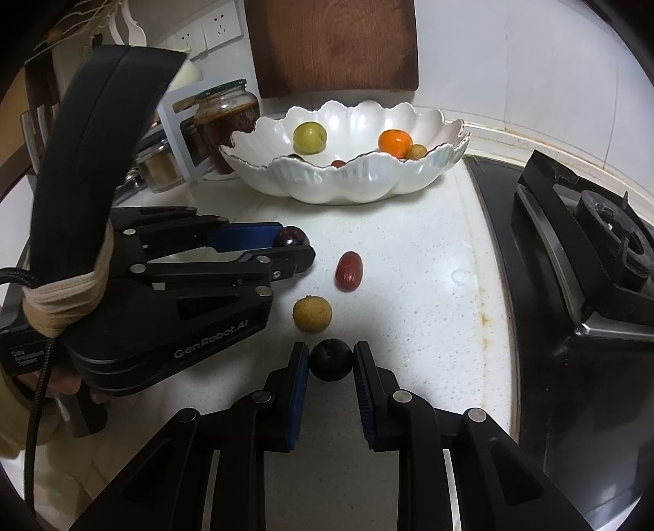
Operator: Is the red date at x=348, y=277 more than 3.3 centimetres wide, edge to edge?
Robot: No.
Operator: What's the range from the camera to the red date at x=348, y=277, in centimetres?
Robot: About 16.1 centimetres.
